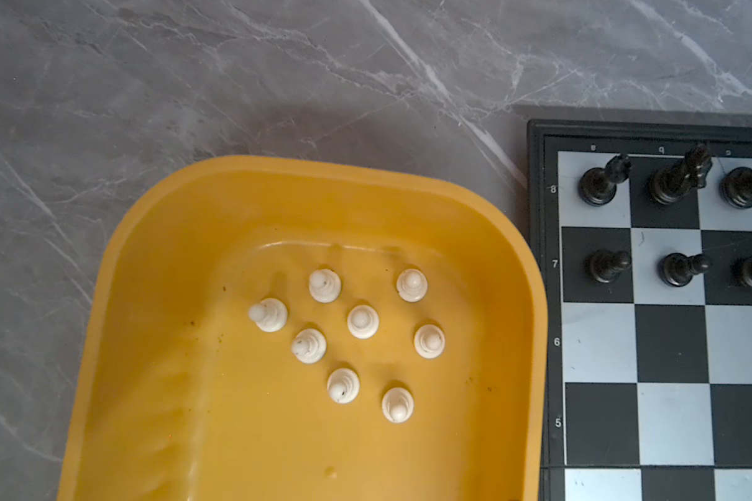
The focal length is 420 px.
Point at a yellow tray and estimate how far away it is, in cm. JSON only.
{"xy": [154, 312], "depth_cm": 17.3}
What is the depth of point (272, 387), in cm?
20.8
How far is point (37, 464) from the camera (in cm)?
20.4
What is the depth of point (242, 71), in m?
0.229
